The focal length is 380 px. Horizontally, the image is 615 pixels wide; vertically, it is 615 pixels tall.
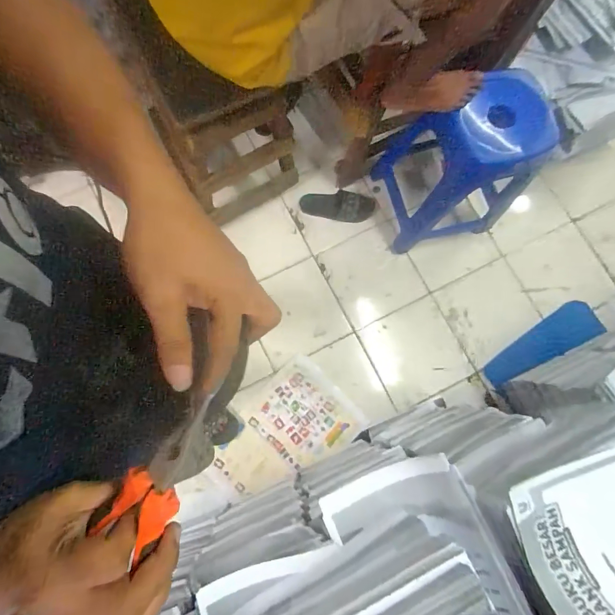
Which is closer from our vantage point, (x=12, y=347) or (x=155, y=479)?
(x=12, y=347)

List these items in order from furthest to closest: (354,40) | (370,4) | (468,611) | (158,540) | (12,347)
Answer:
(354,40), (370,4), (468,611), (158,540), (12,347)

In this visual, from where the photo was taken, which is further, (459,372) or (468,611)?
(459,372)

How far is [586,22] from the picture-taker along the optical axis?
109.9 cm

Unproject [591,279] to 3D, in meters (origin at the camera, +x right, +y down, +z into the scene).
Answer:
(0.989, -0.104, 1.425)

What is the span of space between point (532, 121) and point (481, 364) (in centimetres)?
73.5

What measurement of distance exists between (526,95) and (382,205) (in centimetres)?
50.8

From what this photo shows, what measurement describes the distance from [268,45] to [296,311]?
2.680 feet

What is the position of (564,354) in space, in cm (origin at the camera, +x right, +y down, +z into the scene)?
(82.7, 14.6, 132.3)

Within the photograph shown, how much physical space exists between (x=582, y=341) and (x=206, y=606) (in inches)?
53.89

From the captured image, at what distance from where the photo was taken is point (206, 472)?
1.168m

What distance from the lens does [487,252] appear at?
1378mm

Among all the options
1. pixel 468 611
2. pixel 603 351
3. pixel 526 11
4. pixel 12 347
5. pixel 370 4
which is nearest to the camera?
pixel 12 347

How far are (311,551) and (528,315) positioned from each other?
112.1 cm

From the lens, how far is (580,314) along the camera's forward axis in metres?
1.394

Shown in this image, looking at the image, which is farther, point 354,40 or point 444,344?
point 444,344

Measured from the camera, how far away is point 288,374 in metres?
1.247

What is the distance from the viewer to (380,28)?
59.5 cm

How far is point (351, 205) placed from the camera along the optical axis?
1.345 meters

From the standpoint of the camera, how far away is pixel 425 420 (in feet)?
3.479

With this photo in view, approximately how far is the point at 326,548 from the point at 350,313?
2.616 feet

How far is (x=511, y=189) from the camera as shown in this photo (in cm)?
121.3

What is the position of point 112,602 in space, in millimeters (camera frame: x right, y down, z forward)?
(-111, 166, 215)
